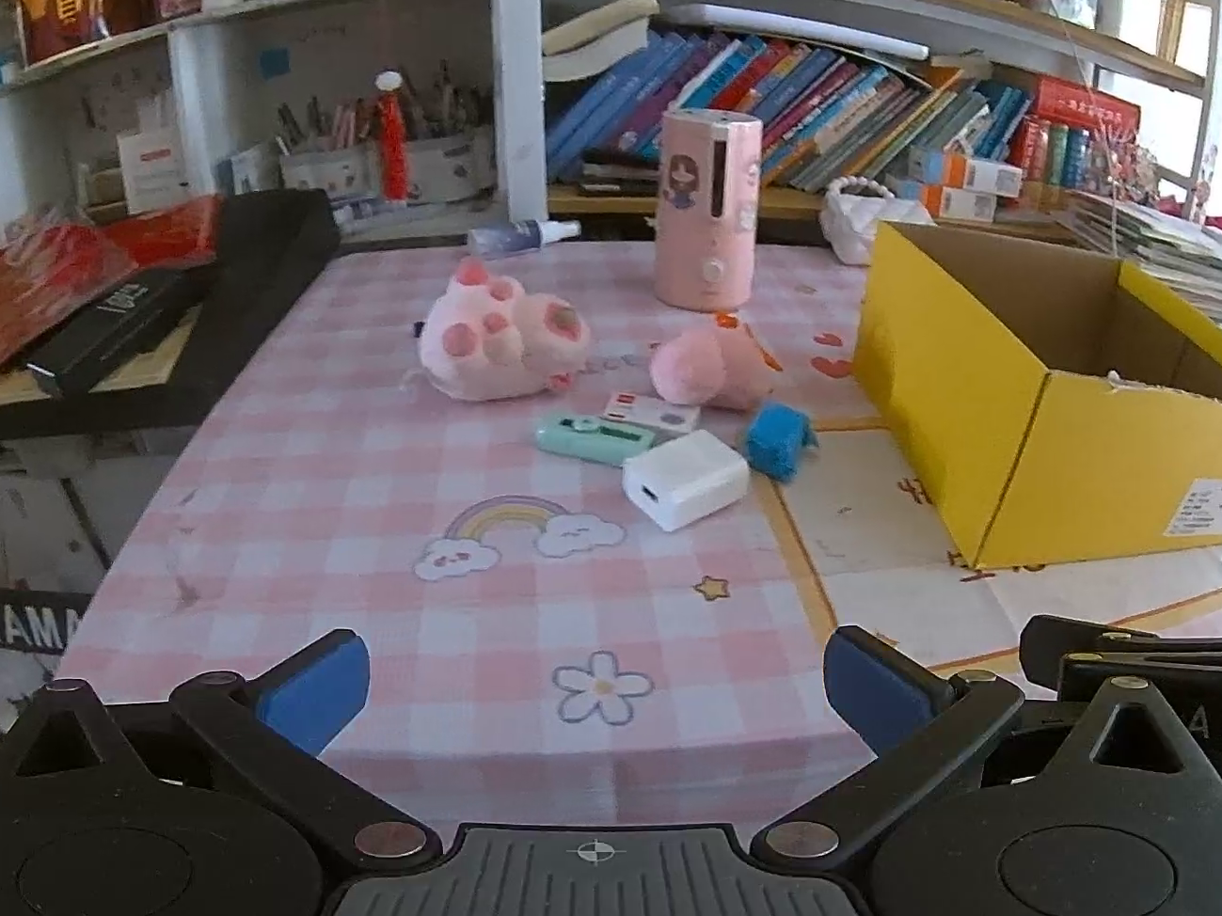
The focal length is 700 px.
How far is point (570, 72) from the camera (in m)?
0.669
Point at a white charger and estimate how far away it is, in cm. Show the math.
Position in the image: (692, 475)
Opposite edges: (633, 502), (739, 455)
Apparent size = √((739 - 633)² + (502 - 455)²) = 116 px
Physical size ≈ 6.1 cm
Distance = focal length × physical size / apparent size = 700 × 6.1 / 116 = 36.8 cm
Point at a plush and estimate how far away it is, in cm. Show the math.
Position in the image: (494, 339)
Opposite edges: (430, 312), (572, 379)
Apparent size = √((572 - 430)² + (379 - 312)²) = 157 px
Physical size ≈ 10.1 cm
Distance = focal length × physical size / apparent size = 700 × 10.1 / 157 = 45.0 cm
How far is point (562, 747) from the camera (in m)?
0.255
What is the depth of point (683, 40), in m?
0.691
